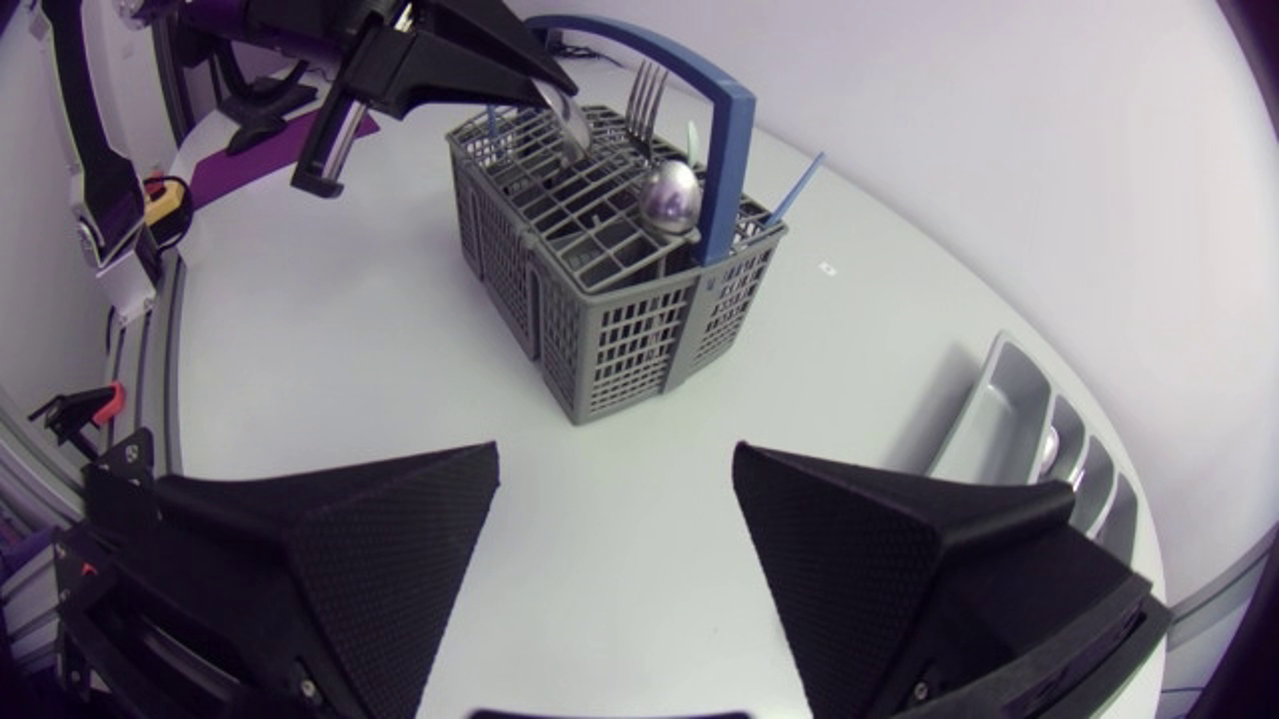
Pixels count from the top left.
- Roughly how far is the blue handle seen at (714, 100) from the silver spoon seen at (670, 194) in the actual scene?
- approx. 4.8 cm
- How far should the jaws open to grab the silver spoon?
- approx. 2.8 cm
- Quick one: depth of the silver spoon?
- approx. 19.6 cm
